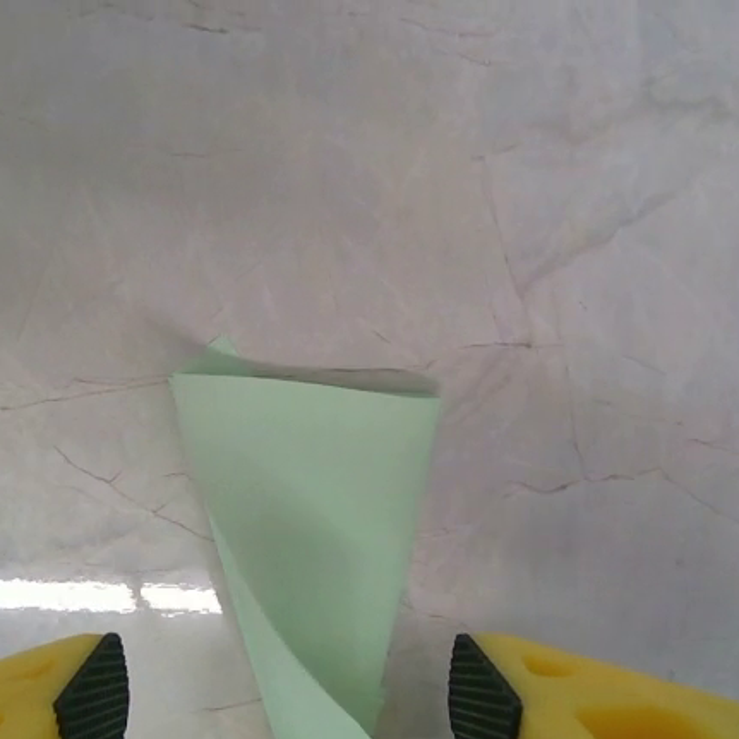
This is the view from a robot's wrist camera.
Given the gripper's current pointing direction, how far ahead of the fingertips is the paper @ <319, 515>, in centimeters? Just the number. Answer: 9.3
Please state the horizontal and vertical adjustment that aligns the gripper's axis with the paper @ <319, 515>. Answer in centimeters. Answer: 1.0 right, then 3.9 down
